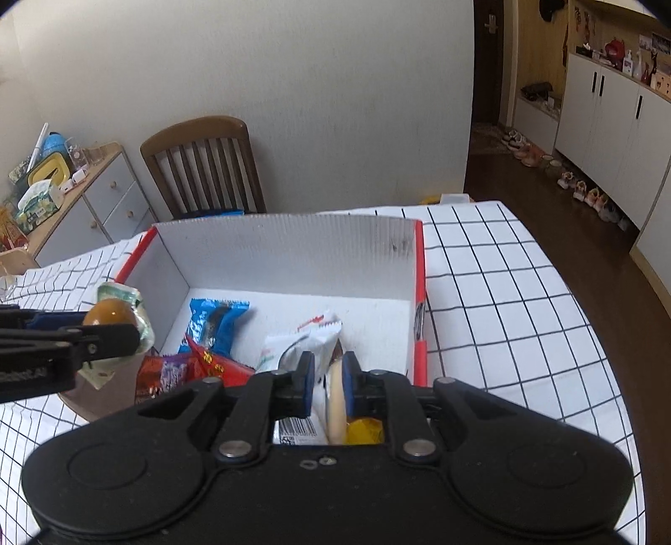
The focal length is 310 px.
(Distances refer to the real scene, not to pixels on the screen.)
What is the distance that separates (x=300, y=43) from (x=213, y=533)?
1.03 metres

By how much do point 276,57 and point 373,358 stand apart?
0.92m

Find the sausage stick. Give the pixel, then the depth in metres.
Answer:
(336,403), 0.226 metres

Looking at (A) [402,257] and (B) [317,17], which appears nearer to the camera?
(A) [402,257]

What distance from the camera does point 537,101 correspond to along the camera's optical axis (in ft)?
5.80

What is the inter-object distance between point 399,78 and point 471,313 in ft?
2.88

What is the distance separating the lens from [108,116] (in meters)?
0.79

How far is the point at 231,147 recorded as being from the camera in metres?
0.89

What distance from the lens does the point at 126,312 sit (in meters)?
0.16

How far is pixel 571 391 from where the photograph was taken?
0.735 feet

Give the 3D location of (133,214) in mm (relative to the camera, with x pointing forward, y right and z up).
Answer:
(970, -722, 264)

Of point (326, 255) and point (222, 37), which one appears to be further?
point (222, 37)

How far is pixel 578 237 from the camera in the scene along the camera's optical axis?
4.471 ft

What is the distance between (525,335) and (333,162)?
94.3 centimetres

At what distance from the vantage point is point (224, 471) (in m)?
0.05

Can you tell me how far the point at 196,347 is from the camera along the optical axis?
229 mm

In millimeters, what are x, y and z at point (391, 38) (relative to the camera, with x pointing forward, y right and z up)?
(722, 192, 759)

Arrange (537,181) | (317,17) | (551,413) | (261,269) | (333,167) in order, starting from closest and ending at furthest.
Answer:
1. (551,413)
2. (261,269)
3. (317,17)
4. (333,167)
5. (537,181)
